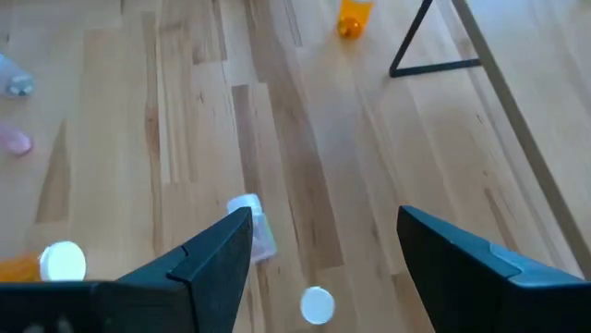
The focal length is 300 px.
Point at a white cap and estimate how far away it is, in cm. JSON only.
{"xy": [62, 262], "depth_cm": 26.6}
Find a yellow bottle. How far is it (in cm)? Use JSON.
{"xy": [354, 18], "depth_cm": 38.7}
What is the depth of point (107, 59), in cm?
37.0
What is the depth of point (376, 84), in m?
0.38
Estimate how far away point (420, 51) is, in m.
0.41
